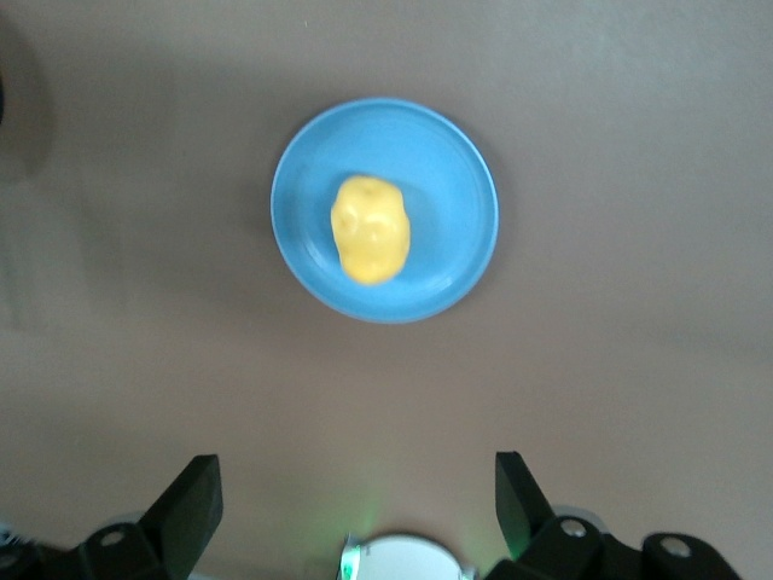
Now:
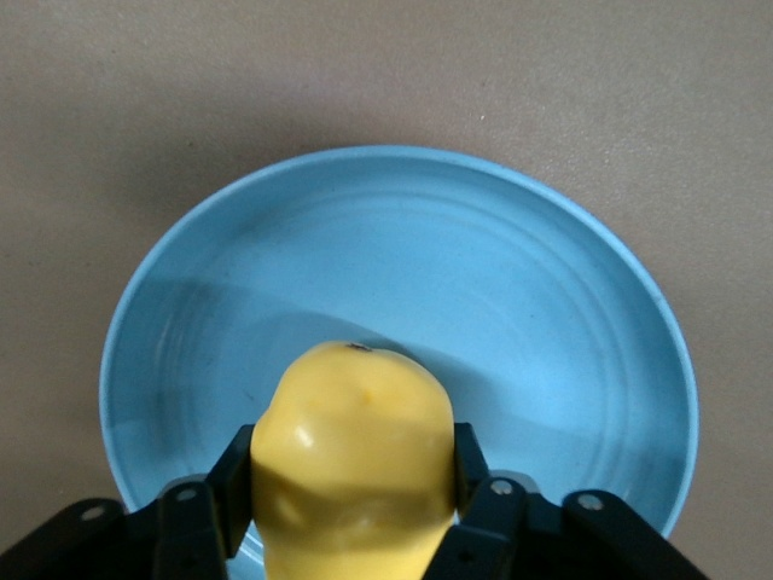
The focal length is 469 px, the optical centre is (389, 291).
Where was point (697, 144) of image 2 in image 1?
[497, 76]
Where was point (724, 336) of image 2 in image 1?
[523, 157]
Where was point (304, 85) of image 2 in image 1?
[337, 71]
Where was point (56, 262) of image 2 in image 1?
[242, 159]
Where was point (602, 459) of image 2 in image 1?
[474, 215]
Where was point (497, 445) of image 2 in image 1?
[433, 215]
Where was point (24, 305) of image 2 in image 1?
[231, 179]
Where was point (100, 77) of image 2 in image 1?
[255, 77]
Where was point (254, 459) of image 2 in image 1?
[332, 217]
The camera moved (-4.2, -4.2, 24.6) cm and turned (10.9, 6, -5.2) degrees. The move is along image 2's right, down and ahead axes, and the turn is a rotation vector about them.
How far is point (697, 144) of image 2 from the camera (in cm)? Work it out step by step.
Same point in image 1: (497, 76)
Lens distortion: small
Without the rotation = (497, 76) rotated by (-10.9, -6, 5.2) degrees = (455, 187)
Disparity in x = 455 - 697 = -242 px
Pixels from centre = 455 - 389 = 66 px
Depth = (focal length * move right - pixels from centre * move ahead) / disparity = (469 * (-4.2) - 66 * 24.6) / (-242) = (-1969.8 - 1623.6) / (-242) = -3593.4 / (-242) = 14.8 cm
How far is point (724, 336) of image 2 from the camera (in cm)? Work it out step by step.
Same point in image 1: (523, 157)
Lens distortion: small
Without the rotation = (523, 157) rotated by (-10.9, -6, 5.2) degrees = (475, 261)
Disparity in x = 475 - 724 = -249 px
Pixels from centre = 475 - 389 = 86 px
Depth = (focal length * move right - pixels from centre * move ahead) / disparity = (469 * (-4.2) - 86 * 24.6) / (-249) = (-1969.8 - 2115.6) / (-249) = -4085.4 / (-249) = 16.4 cm
